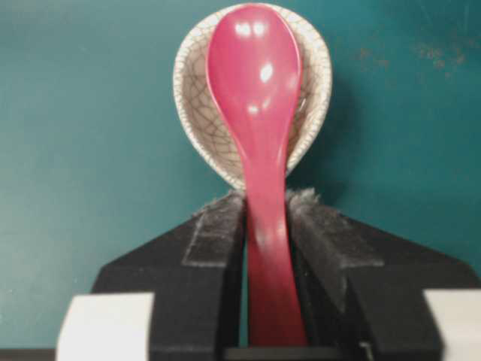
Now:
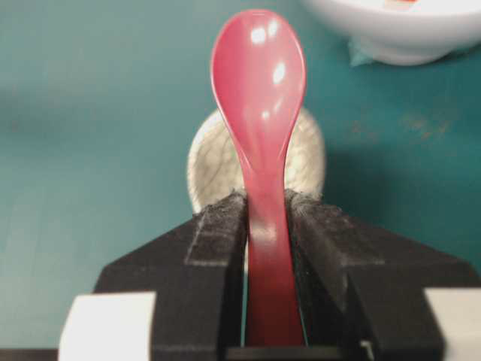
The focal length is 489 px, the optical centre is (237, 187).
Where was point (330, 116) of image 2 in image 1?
[332, 40]
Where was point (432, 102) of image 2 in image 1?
[449, 29]
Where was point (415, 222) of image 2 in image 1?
[426, 159]
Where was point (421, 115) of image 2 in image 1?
[436, 42]
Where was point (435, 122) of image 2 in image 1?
[451, 51]
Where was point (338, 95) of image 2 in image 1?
[342, 16]
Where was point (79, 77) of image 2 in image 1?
out of view
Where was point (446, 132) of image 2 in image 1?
[464, 63]
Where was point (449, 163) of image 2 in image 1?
[466, 96]
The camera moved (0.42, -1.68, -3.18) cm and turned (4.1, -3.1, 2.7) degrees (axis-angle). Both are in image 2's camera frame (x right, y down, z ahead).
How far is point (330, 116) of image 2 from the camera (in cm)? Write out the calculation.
Same point in image 1: (332, 40)
Lens distortion: small
With the camera's turn undone = (332, 40) rotated by (-4.1, 3.1, -2.7) degrees = (351, 71)
Disparity in y = 71 − 116 = -45 px
Pixels from centre = 71 − 187 = -116 px
Depth = (focal length × move down − pixels from centre × move ahead) / disparity = (489 × (-1.68) − (-116) × (-3.18)) / (-45) = (-821.52 − 368.88) / (-45) = -1190.4 / (-45) = 26.5 cm
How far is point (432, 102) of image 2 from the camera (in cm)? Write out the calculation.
Same point in image 1: (449, 29)
Lens distortion: small
With the camera's turn undone = (449, 29) rotated by (-4.1, 3.1, -2.7) degrees = (469, 53)
Disparity in y = 53 − 102 = -49 px
Pixels from centre = 53 − 187 = -134 px
Depth = (focal length × move down − pixels from centre × move ahead) / disparity = (489 × (-1.68) − (-134) × (-3.18)) / (-49) = (-821.52 − 426.12) / (-49) = -1247.64 / (-49) = 25.5 cm
